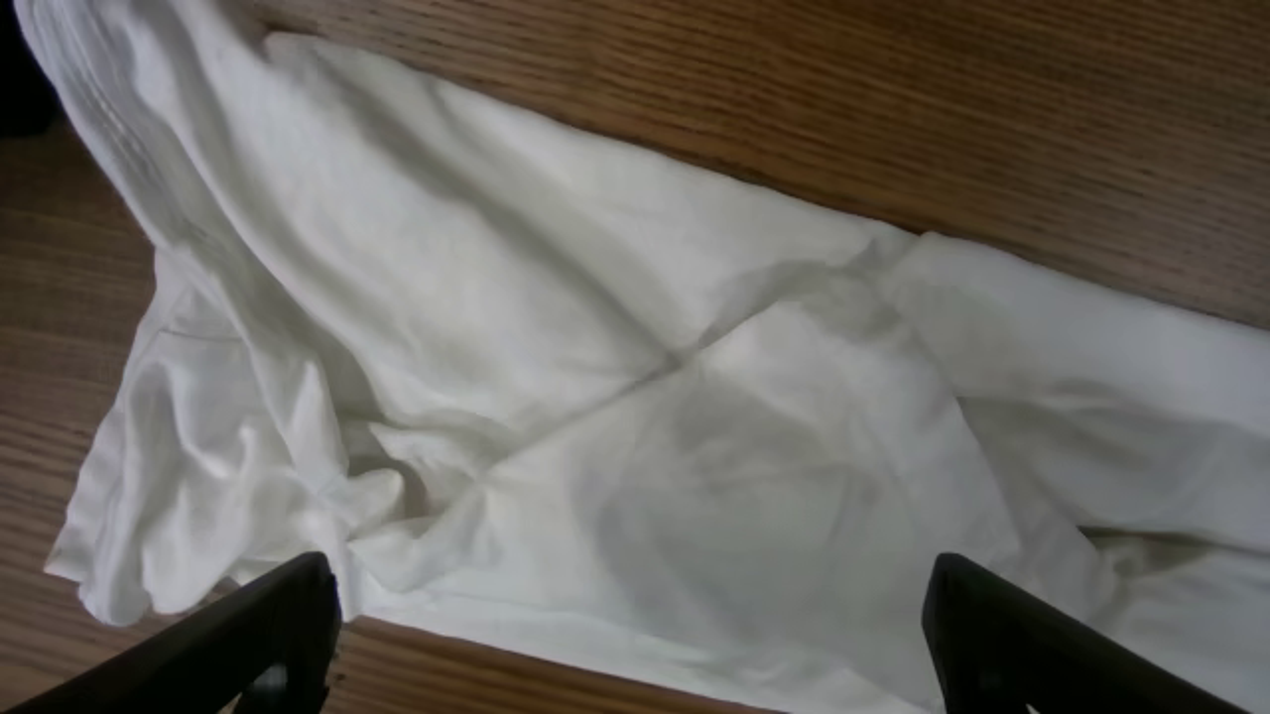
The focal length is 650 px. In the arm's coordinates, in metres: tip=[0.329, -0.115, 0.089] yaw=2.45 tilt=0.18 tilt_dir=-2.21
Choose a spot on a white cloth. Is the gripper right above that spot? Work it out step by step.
White cloth: pixel (628, 403)
Going straight down, the gripper lands at: (636, 385)
Offset right in the picture: about -0.003 m
Offset up in the picture: about -0.006 m
Picture right, in the arm's axes = (cos(yaw), sin(yaw)) = (cos(2.45), sin(2.45)) = (-0.770, 0.638)
Picture up, in the arm's axes = (-sin(yaw), cos(yaw)) = (-0.638, -0.770)
Move = offset right * picture right + offset up * picture up = -0.003 * (-0.770, 0.638) + (-0.006) * (-0.638, -0.770) = (0.006, 0.003) m
Goal = tip + move = (0.329, -0.115) + (0.006, 0.003) = (0.335, -0.112) m
Distance to move = sqrt(0.006^2 + 0.003^2) = 0.007 m
Lined up (within 0.02 m)? 0.007 < 0.02, so yes
